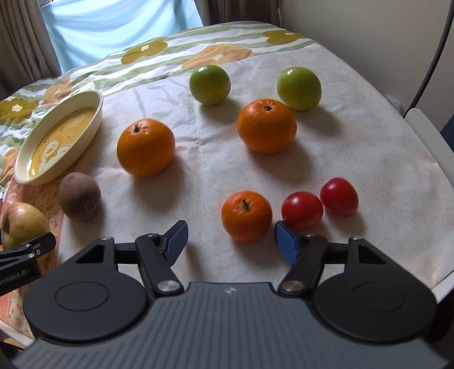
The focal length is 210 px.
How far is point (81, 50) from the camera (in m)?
1.086
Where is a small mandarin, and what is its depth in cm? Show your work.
Position in the image: (246, 216)
Endpoints: (240, 191), (253, 242)
Size in the image = √((253 - 240)² + (242 - 191)²) = 53 px
Actual size ≈ 3.9 cm
Distance = focal length × actual size / size in the image = 210 × 3.9 / 53 = 15.5 cm
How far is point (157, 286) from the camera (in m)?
0.057
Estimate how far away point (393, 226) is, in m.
0.146
